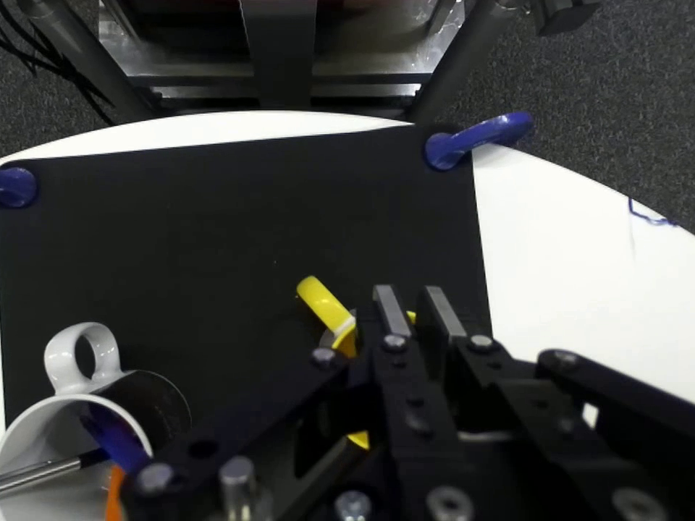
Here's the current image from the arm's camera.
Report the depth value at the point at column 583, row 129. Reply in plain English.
Somewhere near 1188 mm.

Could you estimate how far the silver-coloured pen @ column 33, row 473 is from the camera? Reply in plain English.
I'd estimate 264 mm.

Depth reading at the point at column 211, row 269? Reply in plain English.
Roughly 372 mm.

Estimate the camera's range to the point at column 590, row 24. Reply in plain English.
Close to 1207 mm.

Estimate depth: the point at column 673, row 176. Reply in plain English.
That's 1199 mm.

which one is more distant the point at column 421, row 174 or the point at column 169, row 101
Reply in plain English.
The farther one is the point at column 169, row 101.

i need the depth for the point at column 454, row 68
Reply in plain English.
Its depth is about 585 mm.

